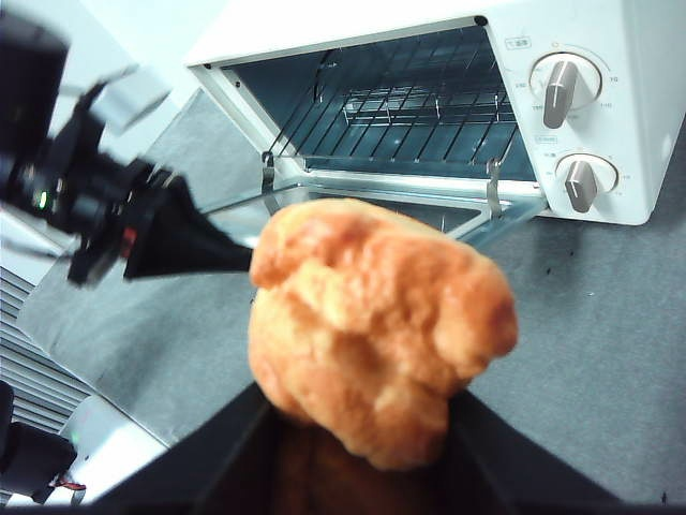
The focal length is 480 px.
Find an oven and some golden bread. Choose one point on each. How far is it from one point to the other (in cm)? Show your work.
Oven: pixel (643, 129), depth ~ 27.0 cm
Golden bread: pixel (375, 315), depth ~ 7.9 cm
Offset across the image ~ 17.8 cm
Depth offset = 27.0 - 7.9 = 19.1 cm
Total distance = sqrt(offset across the image**2 + depth offset**2) = sqrt(17.8**2 + 19.1**2) = 26.1 cm
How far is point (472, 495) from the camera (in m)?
0.078
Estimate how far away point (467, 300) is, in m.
0.080
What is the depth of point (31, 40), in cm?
27.7
